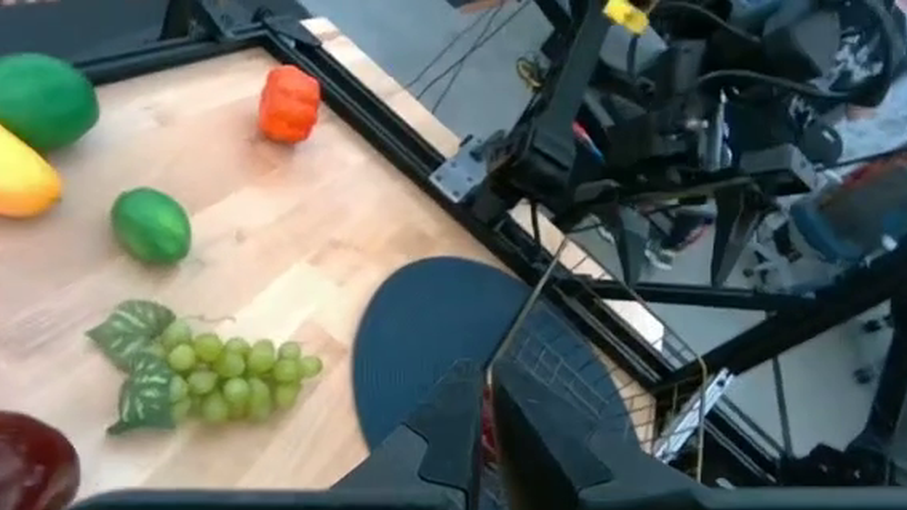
Pushing it toward the image centre, which direction does the red apple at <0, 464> go: right or left?
right
To tow the red apple toward the nearer side edge of the picture, do you pull it left?
yes
Suppose scene points in front of the lens get negative z values. Which object's z is the minimum of the two, the fruit at <32, 93> or the red apple?
the fruit
